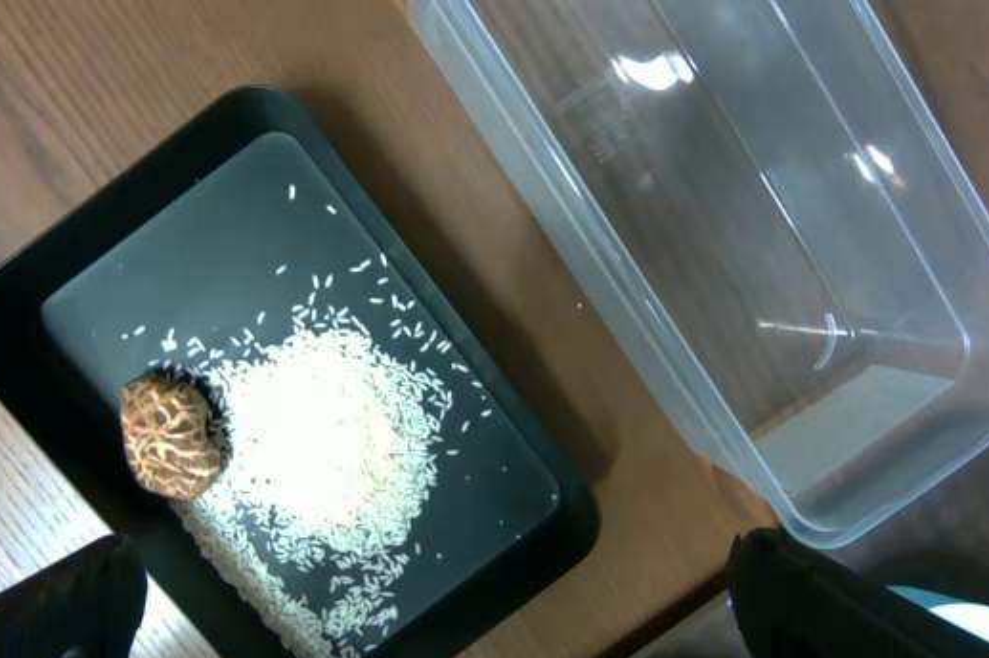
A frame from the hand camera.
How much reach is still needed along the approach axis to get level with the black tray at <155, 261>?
Around 228 mm.

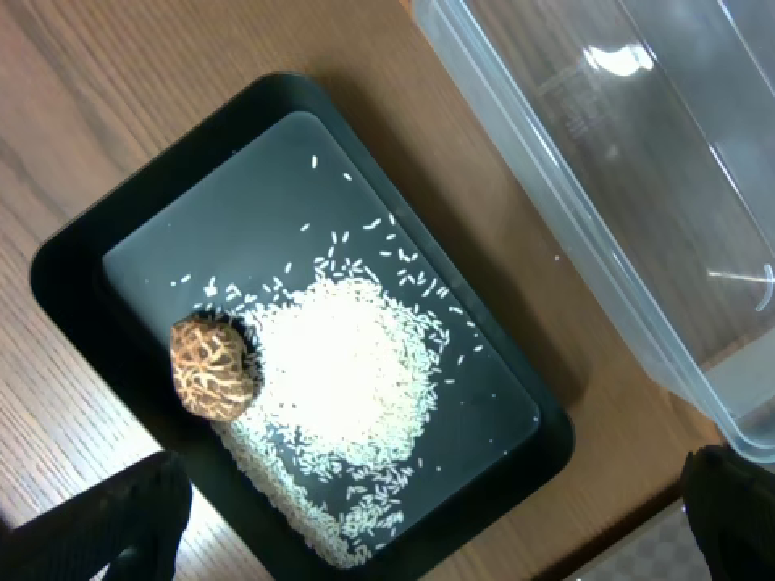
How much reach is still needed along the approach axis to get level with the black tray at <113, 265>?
Around 216 mm.

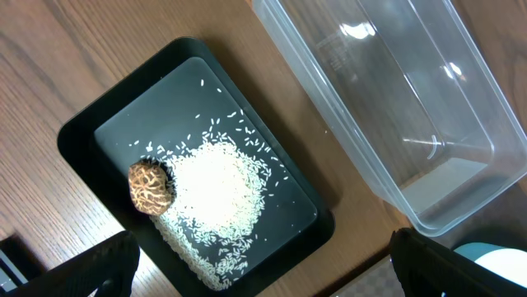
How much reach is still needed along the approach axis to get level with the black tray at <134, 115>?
Around 227 mm.

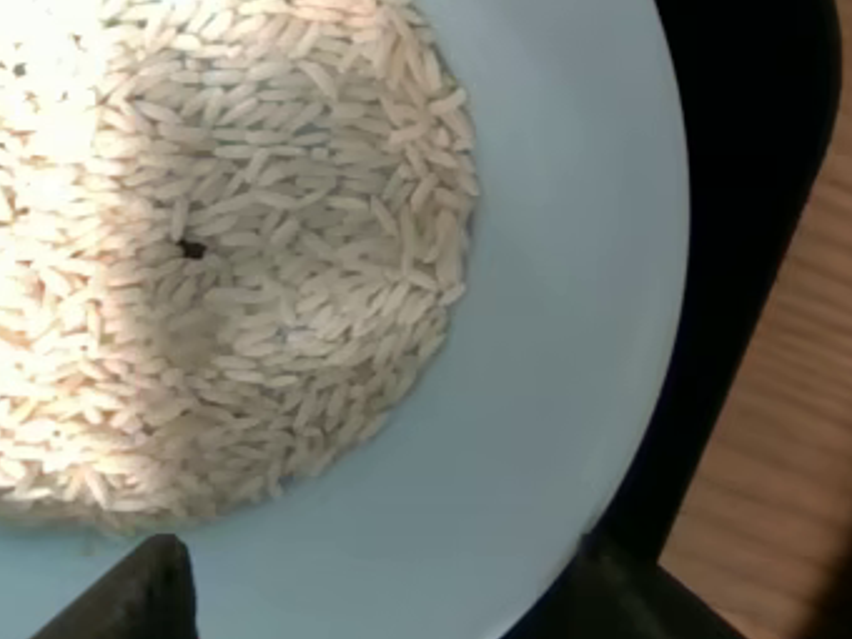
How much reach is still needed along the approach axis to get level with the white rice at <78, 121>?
Around 46 mm.

